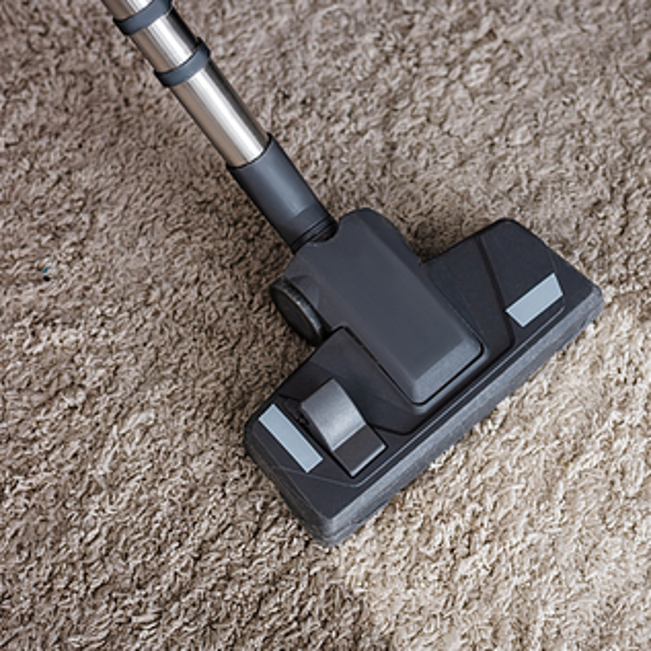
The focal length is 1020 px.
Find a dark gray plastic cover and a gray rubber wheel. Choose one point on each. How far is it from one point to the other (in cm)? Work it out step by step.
Dark gray plastic cover: pixel (385, 302), depth: about 73.7 cm
Gray rubber wheel: pixel (298, 311), depth: about 76.1 cm
Offset in the image plane: about 6.5 cm
Depth offset = 76.1 - 73.7 = 2.4 cm
Distance = sqrt(offset in the image plane^2 + depth offset^2) = sqrt(6.5^2 + 2.4^2) = 6.9 cm
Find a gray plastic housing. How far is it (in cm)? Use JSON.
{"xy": [409, 430], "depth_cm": 72.5}
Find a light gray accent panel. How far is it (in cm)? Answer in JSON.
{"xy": [333, 413], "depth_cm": 70.8}
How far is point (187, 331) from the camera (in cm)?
83.0
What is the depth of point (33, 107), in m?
0.897
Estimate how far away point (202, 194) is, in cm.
87.2
